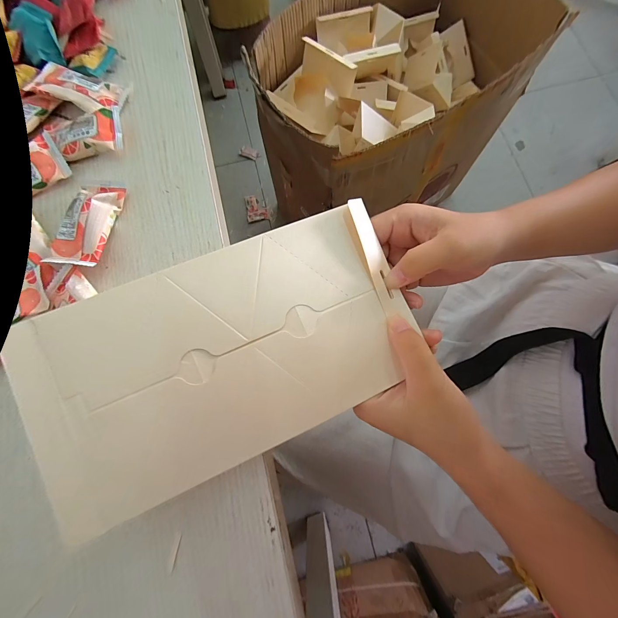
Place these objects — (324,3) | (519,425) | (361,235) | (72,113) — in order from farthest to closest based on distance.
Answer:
(324,3) > (519,425) > (72,113) > (361,235)

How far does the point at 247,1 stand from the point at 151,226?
1.23 m

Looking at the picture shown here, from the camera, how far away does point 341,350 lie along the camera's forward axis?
0.20 meters

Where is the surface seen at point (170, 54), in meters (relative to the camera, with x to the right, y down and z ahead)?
(-0.127, -0.233, 0.272)

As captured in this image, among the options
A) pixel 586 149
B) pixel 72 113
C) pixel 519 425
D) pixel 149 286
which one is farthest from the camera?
pixel 586 149

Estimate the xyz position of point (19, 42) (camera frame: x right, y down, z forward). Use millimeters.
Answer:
(-251, -232, 259)

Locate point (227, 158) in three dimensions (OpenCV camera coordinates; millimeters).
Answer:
(-293, -541, 1069)

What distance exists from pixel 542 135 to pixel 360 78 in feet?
2.71

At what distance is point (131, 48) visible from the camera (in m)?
0.28

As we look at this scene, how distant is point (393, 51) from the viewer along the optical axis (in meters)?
0.59

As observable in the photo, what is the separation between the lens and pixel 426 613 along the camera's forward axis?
1.857 feet

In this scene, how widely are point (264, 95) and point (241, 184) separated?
55.3cm

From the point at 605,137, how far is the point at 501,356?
128.7 cm

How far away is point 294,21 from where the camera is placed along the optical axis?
1.923ft

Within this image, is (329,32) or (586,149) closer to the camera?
(329,32)

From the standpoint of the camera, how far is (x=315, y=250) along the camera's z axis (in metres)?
0.20

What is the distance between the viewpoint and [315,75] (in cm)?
61.1

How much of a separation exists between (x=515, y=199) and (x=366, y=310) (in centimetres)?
116.3

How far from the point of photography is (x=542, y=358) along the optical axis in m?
0.30

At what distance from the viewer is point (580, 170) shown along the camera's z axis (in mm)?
1028

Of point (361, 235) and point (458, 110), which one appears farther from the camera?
point (458, 110)

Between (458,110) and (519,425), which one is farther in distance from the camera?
(458,110)

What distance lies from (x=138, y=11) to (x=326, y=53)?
1.352ft
